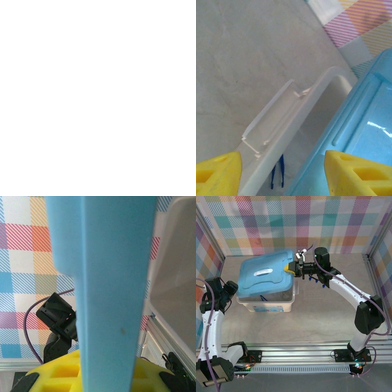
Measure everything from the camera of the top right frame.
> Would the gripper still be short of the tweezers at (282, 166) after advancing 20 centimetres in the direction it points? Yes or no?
no
